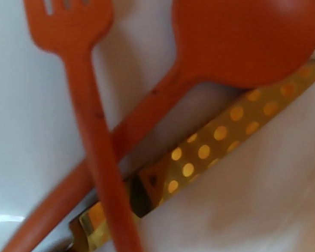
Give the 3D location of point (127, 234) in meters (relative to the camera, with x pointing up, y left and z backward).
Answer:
(-0.034, 0.009, -0.086)

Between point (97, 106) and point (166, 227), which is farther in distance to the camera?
point (166, 227)

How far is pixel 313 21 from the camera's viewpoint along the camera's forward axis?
69 mm

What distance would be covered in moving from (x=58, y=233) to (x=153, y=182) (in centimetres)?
3.9

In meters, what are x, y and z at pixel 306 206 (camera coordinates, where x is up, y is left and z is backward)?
(-0.031, -0.062, -0.103)

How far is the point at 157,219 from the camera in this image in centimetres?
9.4

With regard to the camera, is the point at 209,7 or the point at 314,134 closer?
the point at 209,7

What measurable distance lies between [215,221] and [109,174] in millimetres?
45

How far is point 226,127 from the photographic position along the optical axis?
0.284 feet

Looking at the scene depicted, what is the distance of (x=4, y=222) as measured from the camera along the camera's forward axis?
8.7 centimetres

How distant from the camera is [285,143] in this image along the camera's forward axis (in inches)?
3.71

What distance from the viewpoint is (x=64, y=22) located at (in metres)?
0.067

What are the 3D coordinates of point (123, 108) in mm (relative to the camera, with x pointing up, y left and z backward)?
(5, 10, -83)

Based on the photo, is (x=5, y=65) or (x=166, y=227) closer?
(x=5, y=65)

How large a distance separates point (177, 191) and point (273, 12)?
62 millimetres

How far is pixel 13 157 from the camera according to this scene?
0.082 m

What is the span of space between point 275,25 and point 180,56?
0.028 meters

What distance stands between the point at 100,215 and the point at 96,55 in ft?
0.159

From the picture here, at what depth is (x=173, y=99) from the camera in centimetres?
8.2

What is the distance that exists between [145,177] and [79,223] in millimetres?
27

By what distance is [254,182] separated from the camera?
0.316 feet
